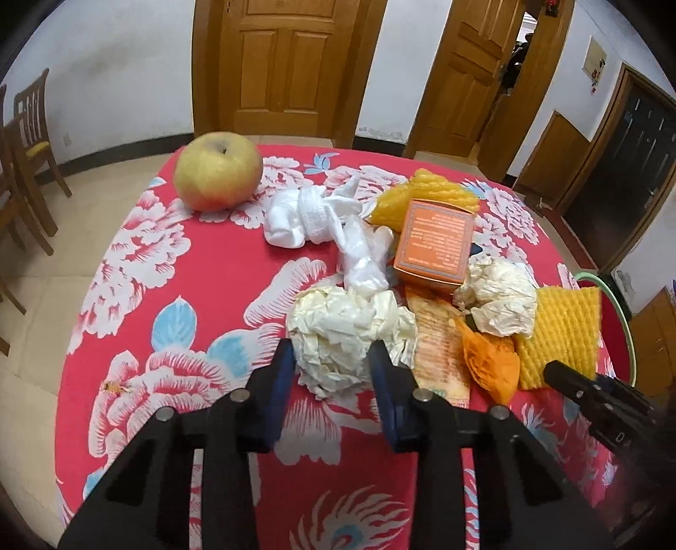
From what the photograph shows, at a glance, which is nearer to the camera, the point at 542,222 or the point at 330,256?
the point at 330,256

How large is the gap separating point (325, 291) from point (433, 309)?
0.249 ft

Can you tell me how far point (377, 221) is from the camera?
19.5 centimetres

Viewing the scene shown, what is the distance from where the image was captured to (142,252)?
0.17 metres

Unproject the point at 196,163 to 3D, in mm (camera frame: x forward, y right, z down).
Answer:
(158, -103, -86)

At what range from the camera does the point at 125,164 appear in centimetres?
115.9

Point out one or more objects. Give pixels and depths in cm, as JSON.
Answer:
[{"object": "apple", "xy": [217, 172], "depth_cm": 16.3}, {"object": "red flowered tablecloth", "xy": [203, 275], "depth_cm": 16.4}, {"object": "crumpled cream paper ball", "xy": [342, 333], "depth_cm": 11.1}, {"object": "orange wrapper", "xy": [491, 364], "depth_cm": 11.4}, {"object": "orange box", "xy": [435, 243], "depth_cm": 14.6}]

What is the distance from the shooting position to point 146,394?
10.7 cm

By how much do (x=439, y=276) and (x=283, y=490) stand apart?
0.471ft

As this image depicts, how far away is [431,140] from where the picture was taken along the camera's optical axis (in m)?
1.75

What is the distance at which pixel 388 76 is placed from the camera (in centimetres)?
110.8

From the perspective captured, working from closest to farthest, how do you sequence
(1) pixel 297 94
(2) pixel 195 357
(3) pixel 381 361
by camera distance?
(3) pixel 381 361, (2) pixel 195 357, (1) pixel 297 94

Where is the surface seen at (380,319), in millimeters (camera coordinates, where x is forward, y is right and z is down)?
(117, 21, 18)

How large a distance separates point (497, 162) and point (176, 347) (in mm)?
2355

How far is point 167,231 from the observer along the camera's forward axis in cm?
18.3

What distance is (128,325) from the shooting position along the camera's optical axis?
0.422 feet

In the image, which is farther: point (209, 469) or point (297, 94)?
point (297, 94)

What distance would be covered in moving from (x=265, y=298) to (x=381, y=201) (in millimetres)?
111
